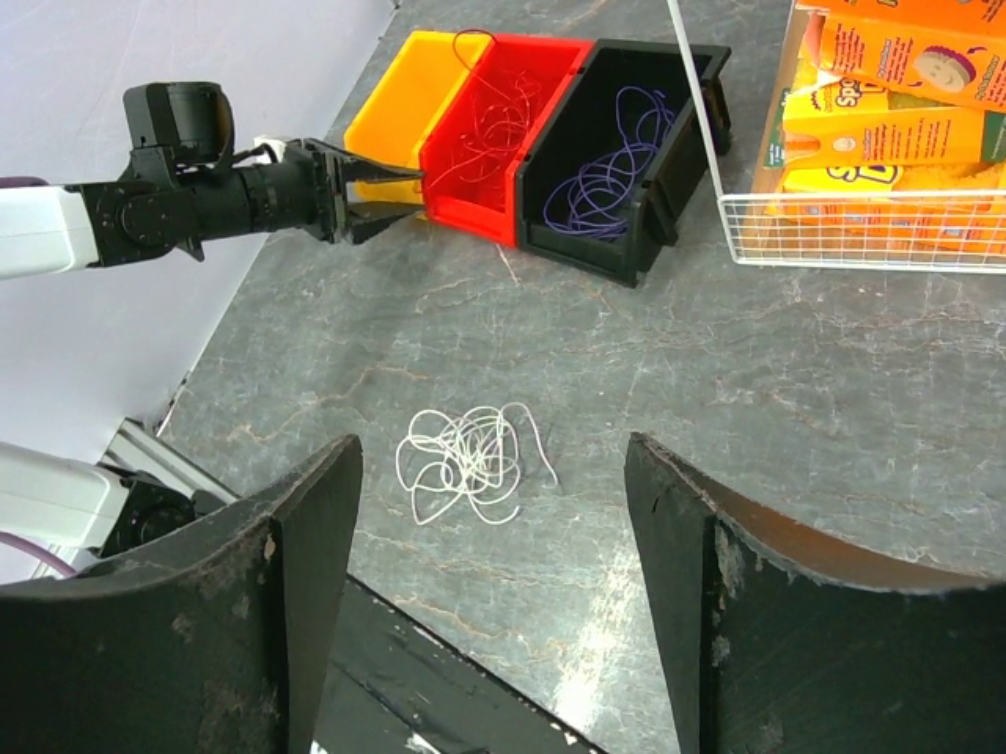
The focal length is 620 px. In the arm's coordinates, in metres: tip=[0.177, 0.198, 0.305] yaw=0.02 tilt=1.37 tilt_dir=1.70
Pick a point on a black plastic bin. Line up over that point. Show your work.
Black plastic bin: pixel (582, 132)
Where the gripper would land: (720, 589)
Offset right in the image ~ -0.045 m
Offset up in the image ~ 0.371 m
Image right, in the arm's axes = (cos(yaw), sin(yaw)) = (cos(0.02), sin(0.02)) = (1.000, 0.020)
Image up, in the arm's axes = (-sin(yaw), cos(yaw)) = (-0.020, 1.000)
Move = offset right * image right + offset up * image up = -0.045 * (1.000, 0.020) + 0.371 * (-0.020, 1.000) = (-0.052, 0.370) m
New position = tip + move = (0.177, 0.198) + (-0.052, 0.370) = (0.125, 0.568) m
Length of the move = sqrt((-0.052)**2 + 0.370**2) = 0.374 m
Lined up before the move (within 0.02 m)? 0.374 >= 0.02, so no
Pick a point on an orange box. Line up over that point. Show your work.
Orange box: pixel (923, 47)
Where the gripper would land: (720, 589)
Offset right in the image ~ 0.165 m
Offset up in the image ~ 0.236 m
Image right, in the arm's axes = (cos(yaw), sin(yaw)) = (cos(0.02), sin(0.02)) = (1.000, 0.020)
Image up, in the arm's axes = (-sin(yaw), cos(yaw)) = (-0.020, 1.000)
Move = offset right * image right + offset up * image up = 0.165 * (1.000, 0.020) + 0.236 * (-0.020, 1.000) = (0.160, 0.239) m
New position = tip + move = (0.177, 0.198) + (0.160, 0.239) = (0.337, 0.437) m
Length of the move = sqrt(0.160**2 + 0.239**2) = 0.288 m
Lined up before the move (within 0.02 m)? 0.288 >= 0.02, so no
